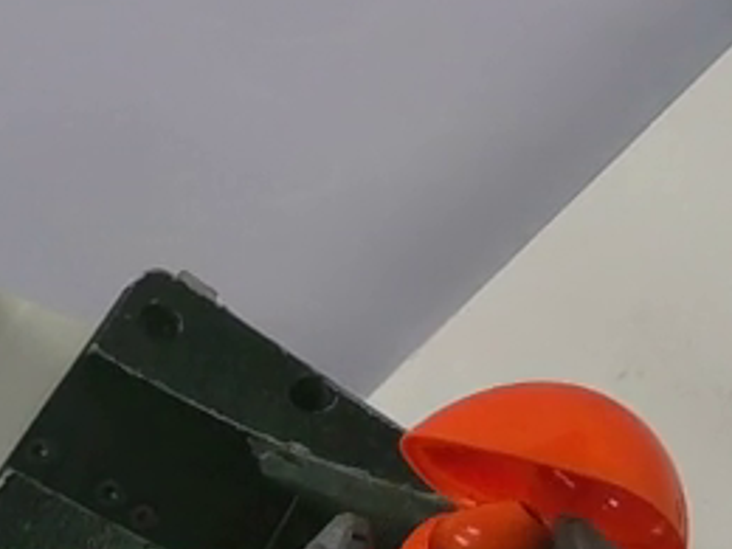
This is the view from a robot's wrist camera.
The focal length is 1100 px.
i need the depth for pixel column 561, row 122
Measure in metres. A rough figure will do. Use a full sentence. Answer: As far as I can tell, pixel column 561, row 122 is 0.77 meters from the camera.
Along the viewing direction, how far away is pixel column 581, row 9? Measure in metres. A rough figure will do. Use a full sentence. Answer: From the viewpoint of this photo, pixel column 581, row 9 is 0.75 meters away.
Could you estimate how far pixel column 57, row 130 is from the camera? Measure in metres. A rough figure will do. Use a full sentence. Answer: The distance between the lens and pixel column 57, row 130 is 0.67 meters.
Which of pixel column 60, row 181 and pixel column 643, row 353 is the camera farther from? Use a full sentence. Answer: Between pixel column 60, row 181 and pixel column 643, row 353, the one lying at greater depth is pixel column 60, row 181.
